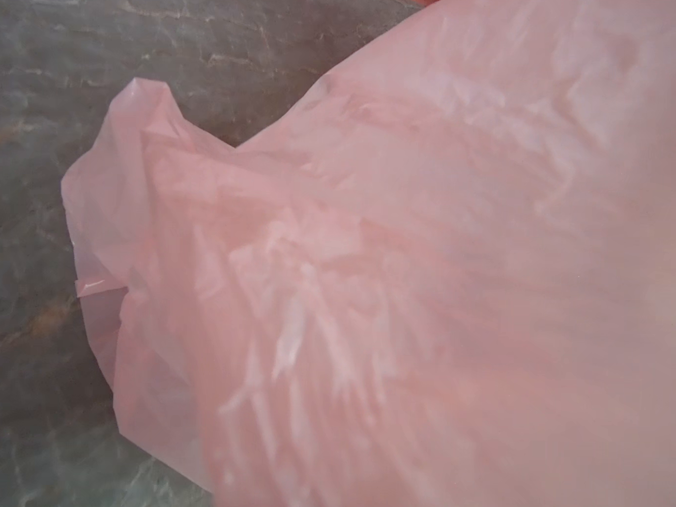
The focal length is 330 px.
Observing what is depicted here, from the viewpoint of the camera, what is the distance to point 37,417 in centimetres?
13.6

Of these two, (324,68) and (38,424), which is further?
(324,68)

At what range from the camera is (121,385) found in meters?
0.156

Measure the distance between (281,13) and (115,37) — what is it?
0.161 metres

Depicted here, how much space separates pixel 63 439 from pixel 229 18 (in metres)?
0.305

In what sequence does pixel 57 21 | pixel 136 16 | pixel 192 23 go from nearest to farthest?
pixel 57 21
pixel 136 16
pixel 192 23

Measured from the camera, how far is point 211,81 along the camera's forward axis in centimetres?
24.4

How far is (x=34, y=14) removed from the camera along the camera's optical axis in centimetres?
18.5

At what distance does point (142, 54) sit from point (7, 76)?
83 millimetres

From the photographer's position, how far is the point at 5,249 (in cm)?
14.6

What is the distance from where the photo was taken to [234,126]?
24.3cm

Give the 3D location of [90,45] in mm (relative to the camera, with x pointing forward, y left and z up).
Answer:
(199, 168, 132)

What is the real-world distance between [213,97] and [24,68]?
0.379ft

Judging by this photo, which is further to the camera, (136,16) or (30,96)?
(136,16)

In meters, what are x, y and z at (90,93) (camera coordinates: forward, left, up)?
(0.191, 0.160, 0.097)

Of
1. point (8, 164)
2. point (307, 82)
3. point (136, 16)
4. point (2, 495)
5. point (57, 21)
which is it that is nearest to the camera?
point (2, 495)

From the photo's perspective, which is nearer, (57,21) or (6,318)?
(6,318)

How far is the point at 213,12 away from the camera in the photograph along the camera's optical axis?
26.6 cm

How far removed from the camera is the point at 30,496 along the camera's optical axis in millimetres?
128

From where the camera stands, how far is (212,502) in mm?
167

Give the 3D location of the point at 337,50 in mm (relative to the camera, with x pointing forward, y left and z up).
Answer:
(338, 2, 193)

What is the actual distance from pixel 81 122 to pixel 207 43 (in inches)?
4.79
